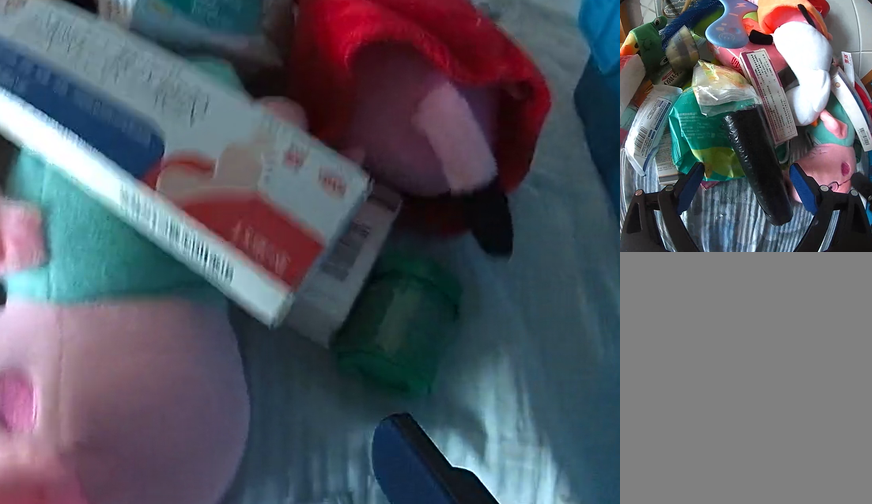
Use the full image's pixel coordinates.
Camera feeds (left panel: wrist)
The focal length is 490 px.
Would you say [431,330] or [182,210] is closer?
[182,210]

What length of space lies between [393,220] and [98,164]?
0.123 meters

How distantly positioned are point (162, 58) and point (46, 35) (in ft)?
0.125

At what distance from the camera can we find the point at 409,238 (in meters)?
0.214

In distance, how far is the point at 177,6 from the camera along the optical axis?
0.500 feet

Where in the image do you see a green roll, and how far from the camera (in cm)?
(399,320), 17.5 cm

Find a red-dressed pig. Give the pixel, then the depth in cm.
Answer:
(422, 74), 15.5 cm

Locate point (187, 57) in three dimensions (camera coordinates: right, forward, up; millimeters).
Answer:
(-40, 160, 69)

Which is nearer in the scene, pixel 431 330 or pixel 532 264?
pixel 431 330

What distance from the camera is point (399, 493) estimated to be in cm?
9.9

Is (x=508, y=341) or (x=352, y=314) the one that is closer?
(x=352, y=314)

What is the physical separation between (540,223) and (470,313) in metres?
0.074

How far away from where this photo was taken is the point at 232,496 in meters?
0.169

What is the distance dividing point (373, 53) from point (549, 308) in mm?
150

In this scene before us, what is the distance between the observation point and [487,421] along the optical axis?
0.629 feet

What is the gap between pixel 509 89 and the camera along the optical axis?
16.8 centimetres

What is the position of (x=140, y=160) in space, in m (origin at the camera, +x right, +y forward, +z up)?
(-0.040, 0.112, 0.023)

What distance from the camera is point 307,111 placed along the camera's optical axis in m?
0.178

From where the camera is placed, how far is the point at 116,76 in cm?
11.9
